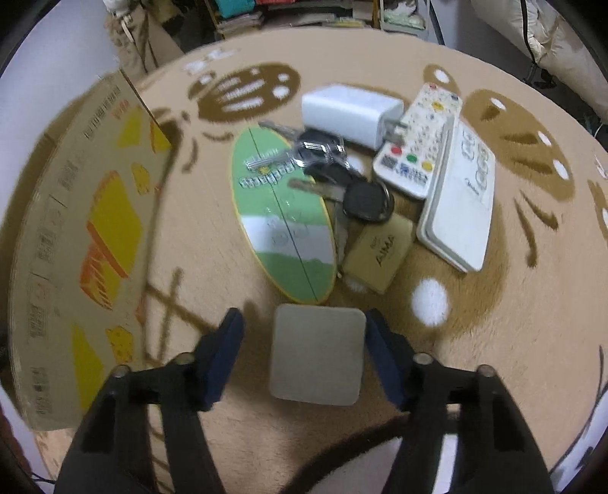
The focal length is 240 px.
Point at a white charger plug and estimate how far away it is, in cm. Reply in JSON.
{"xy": [350, 114], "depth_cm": 13.1}
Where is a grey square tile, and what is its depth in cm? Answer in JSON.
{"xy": [317, 355], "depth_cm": 10.5}
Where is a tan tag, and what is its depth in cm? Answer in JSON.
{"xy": [382, 251], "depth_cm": 13.3}
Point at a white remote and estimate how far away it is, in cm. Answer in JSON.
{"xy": [420, 141], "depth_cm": 13.7}
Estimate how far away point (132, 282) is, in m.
0.135
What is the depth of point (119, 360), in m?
0.105
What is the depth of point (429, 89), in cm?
15.6
